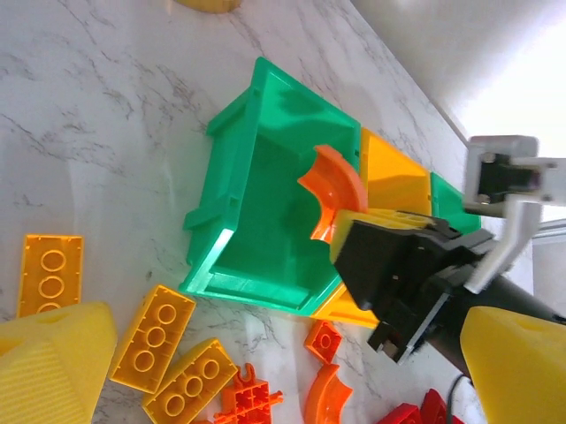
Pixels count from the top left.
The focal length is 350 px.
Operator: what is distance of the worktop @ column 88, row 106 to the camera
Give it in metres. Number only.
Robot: 0.255
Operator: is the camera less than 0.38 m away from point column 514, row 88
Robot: no
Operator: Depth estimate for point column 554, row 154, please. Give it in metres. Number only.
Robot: 0.656
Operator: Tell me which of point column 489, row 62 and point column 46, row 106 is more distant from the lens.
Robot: point column 489, row 62
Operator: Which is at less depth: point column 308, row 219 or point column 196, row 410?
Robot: point column 196, row 410
